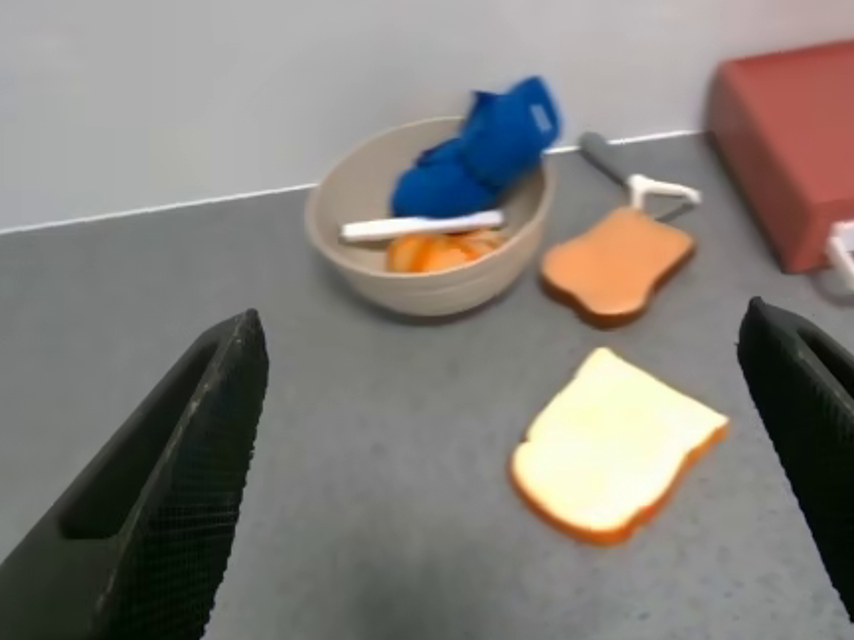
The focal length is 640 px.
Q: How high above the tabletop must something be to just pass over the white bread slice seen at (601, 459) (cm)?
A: 2.0 centimeters
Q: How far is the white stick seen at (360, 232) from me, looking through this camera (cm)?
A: 54.9 centimeters
